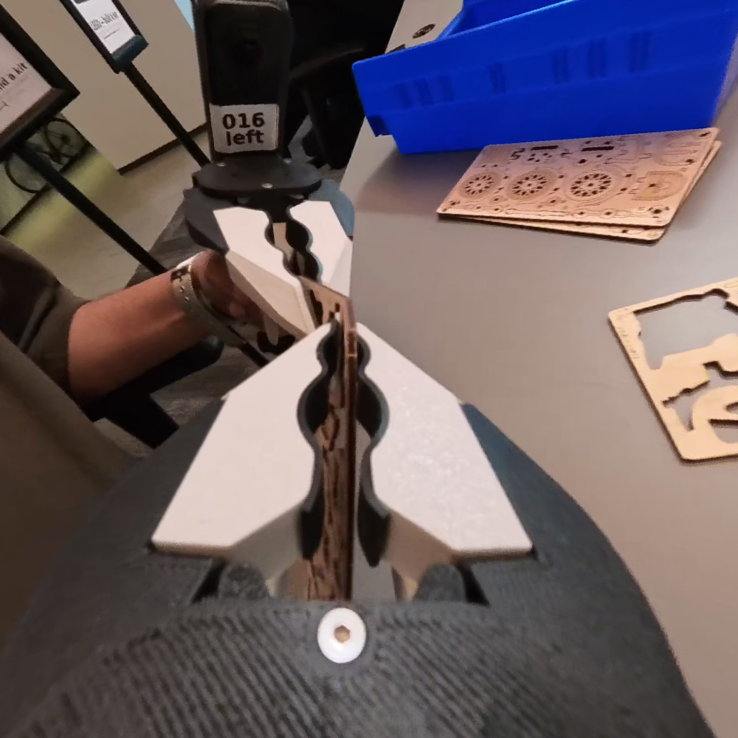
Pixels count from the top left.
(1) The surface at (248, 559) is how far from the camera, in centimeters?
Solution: About 6.4 cm.
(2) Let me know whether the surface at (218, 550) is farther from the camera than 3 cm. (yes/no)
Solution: Yes.
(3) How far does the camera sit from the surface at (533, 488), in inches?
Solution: About 3.0 in.
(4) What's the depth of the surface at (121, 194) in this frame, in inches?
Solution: About 145.2 in.
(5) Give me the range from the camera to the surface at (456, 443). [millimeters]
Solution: About 85 mm.
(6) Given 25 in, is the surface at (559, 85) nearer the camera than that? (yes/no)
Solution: Yes.
